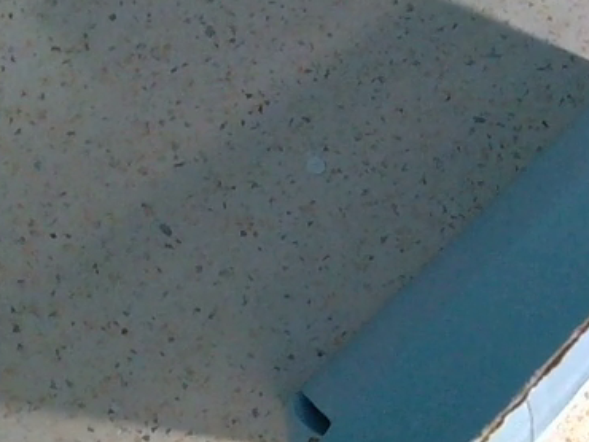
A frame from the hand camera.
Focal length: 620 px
the point at 66,403 depth (centimetres) = 23.2
more distant of the point at 567,302 / the point at 37,75 = point at 37,75
the point at 330,162 depth (centimetres) = 25.5
